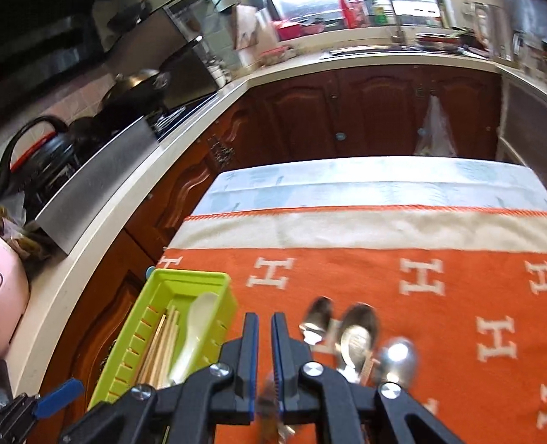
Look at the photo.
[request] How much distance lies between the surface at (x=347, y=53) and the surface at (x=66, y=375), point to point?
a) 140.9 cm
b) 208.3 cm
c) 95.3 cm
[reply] a) 140.9 cm
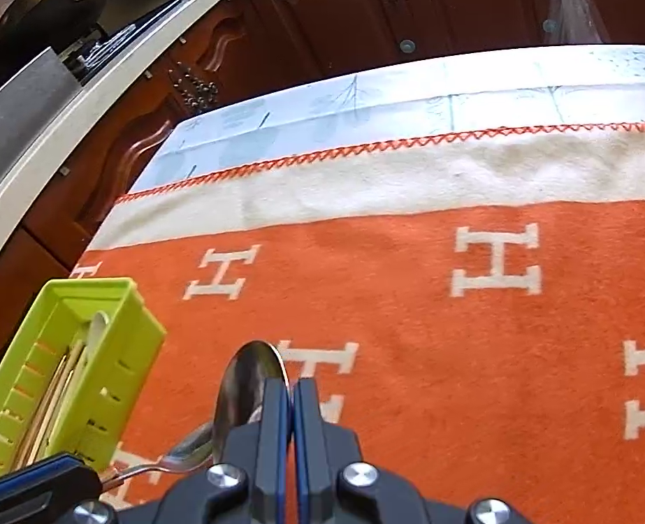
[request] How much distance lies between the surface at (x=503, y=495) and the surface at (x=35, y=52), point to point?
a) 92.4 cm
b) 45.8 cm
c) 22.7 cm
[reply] a) 92.4 cm
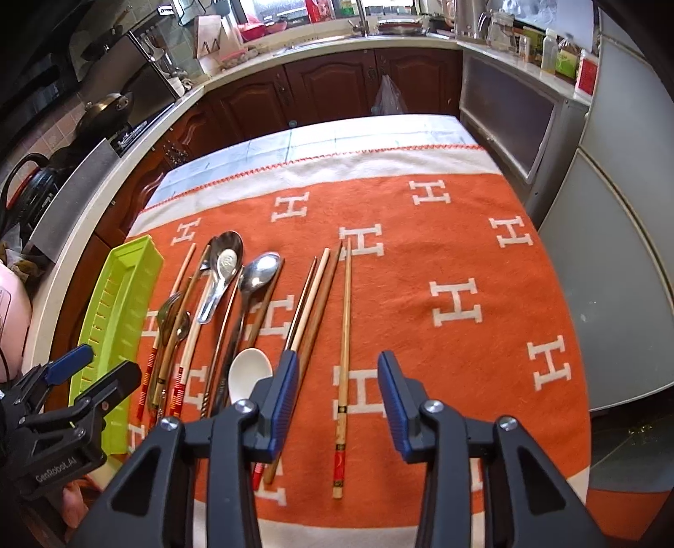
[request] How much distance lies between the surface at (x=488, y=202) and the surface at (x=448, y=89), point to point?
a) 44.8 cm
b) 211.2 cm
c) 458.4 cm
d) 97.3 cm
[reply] d) 97.3 cm
